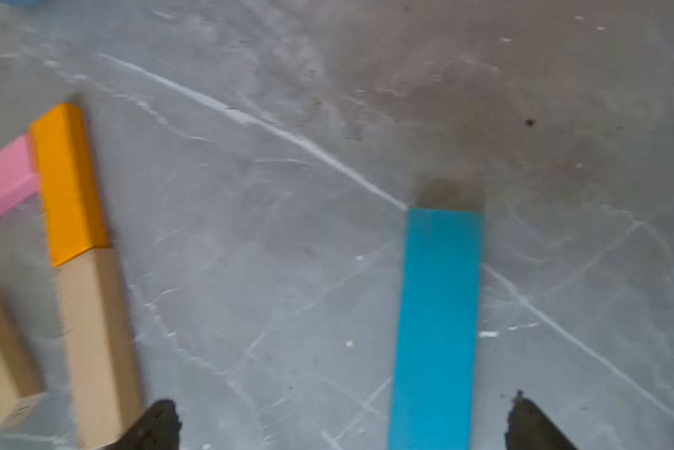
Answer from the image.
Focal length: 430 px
Q: How far must the fingertips go to be at the orange block at (58,132)? Report lengths in millimeters.
A: around 242 mm
Q: 100 mm forward along the gripper axis — would that still leave it short of the pink block at (3,180)?
A: yes
Q: How far is the fingertip position from the blue block at (437,331)? Report lengths in millimeters.
A: around 78 mm
